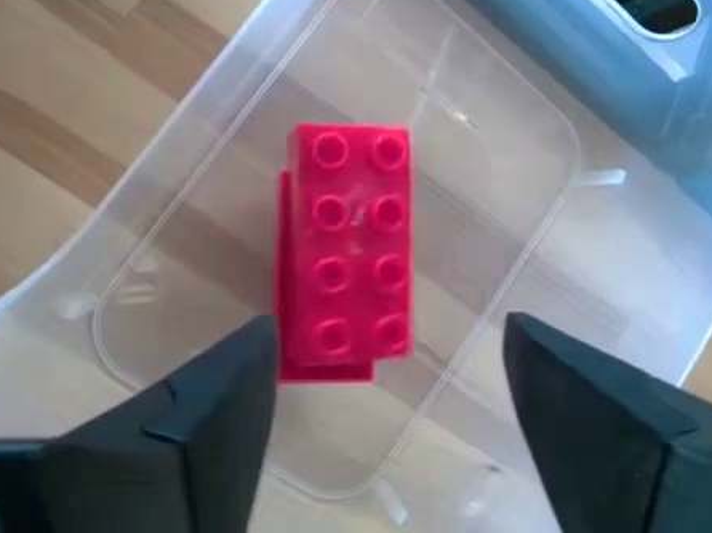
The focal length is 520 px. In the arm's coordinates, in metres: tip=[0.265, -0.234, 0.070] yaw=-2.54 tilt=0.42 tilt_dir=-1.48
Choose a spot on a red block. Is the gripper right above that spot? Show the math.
Red block: pixel (341, 253)
Going straight down, the gripper lands at: (377, 323)
Gap right in the image ~ -0.009 m
Gap up in the image ~ 0.017 m
Image right, in the arm's axes = (cos(yaw), sin(yaw)) = (cos(-2.54), sin(-2.54)) = (-0.824, -0.566)
Image up, in the arm's axes = (-sin(yaw), cos(yaw)) = (0.566, -0.824)
Move = gap right * image right + gap up * image up = -0.009 * (-0.824, -0.566) + 0.017 * (0.566, -0.824) = (0.017, -0.009) m
Target = tip + move = (0.265, -0.234) + (0.017, -0.009) = (0.282, -0.243) m
Distance to move = sqrt(0.017**2 + (-0.009)**2) = 0.019 m
Lined up (within 0.02 m)? 0.019 < 0.02, so yes
